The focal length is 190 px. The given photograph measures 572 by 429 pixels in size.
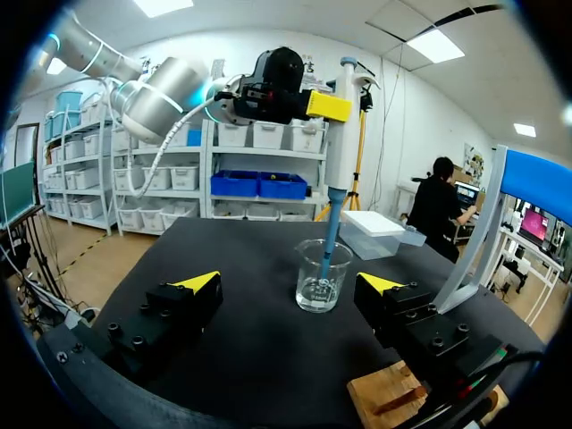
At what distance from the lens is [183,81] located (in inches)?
8.60

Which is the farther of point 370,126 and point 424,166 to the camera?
point 424,166

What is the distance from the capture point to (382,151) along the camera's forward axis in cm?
224.3

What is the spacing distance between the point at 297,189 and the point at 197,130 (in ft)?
3.490

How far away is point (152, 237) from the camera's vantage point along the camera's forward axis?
1.680 metres

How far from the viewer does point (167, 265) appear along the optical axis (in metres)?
0.268

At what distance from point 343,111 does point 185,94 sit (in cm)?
26.3

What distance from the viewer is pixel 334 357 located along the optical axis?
0.151 m

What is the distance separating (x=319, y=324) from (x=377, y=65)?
2.971 m

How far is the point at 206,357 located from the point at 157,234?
1.965 m

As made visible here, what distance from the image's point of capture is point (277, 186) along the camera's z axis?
159.7cm

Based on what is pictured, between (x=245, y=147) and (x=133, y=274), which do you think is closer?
(x=133, y=274)

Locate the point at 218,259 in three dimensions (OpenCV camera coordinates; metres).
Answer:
(-0.129, 0.092, 0.317)

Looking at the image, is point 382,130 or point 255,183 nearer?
point 255,183

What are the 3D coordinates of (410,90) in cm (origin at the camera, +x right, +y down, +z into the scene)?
(185.7, -181.8, 202.4)

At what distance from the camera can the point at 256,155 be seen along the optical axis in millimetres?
2049

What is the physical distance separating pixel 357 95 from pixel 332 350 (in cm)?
26.9

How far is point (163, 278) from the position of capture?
23.5cm

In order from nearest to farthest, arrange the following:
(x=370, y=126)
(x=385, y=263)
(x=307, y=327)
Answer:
1. (x=307, y=327)
2. (x=385, y=263)
3. (x=370, y=126)

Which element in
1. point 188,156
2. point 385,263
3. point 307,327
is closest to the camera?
point 307,327

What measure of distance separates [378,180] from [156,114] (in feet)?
8.429

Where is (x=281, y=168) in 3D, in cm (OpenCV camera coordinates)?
(-9.0, -46.7, 213.9)

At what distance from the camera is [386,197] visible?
2.450m
